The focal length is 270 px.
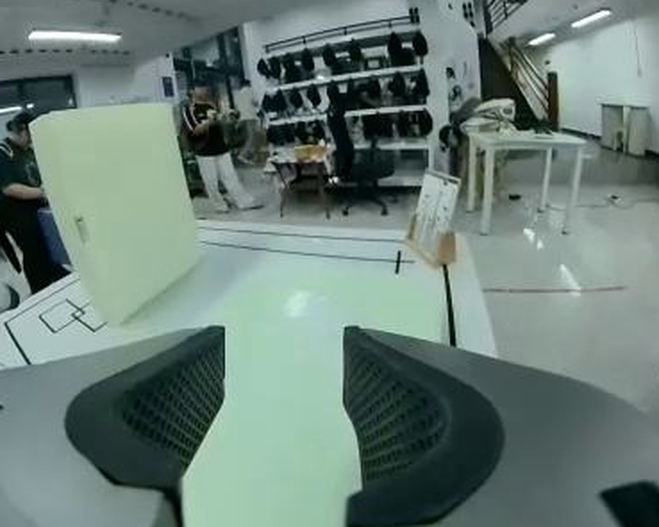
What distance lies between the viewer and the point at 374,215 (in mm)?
2646

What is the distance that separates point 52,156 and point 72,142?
0.033 meters

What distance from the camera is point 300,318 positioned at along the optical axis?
376 millimetres

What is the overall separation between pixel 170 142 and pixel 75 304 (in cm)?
36.5

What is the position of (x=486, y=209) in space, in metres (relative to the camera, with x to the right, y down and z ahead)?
(1.245, -0.368, 1.997)

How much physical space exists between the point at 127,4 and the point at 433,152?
162.88 inches

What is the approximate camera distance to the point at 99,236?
30.0cm

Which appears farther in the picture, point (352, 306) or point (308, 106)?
point (308, 106)

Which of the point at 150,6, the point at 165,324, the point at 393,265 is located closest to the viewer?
the point at 165,324

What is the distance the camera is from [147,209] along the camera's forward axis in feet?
1.244

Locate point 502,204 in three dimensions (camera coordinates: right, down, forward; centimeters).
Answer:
(177.3, -51.5, 252.8)

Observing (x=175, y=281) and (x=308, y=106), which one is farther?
(x=308, y=106)

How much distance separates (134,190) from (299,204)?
2784 millimetres

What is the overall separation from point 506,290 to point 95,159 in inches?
75.02

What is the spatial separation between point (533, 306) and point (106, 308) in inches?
71.79

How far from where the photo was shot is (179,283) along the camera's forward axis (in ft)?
1.525

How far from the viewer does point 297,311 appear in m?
0.388

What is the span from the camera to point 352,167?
2.682 metres

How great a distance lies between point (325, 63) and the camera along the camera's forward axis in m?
2.426

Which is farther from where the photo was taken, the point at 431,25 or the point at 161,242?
the point at 431,25

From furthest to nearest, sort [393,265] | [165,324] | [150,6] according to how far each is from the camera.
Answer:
[150,6]
[393,265]
[165,324]

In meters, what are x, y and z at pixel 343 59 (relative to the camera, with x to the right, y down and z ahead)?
(0.226, -2.212, 2.447)

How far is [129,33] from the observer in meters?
2.314
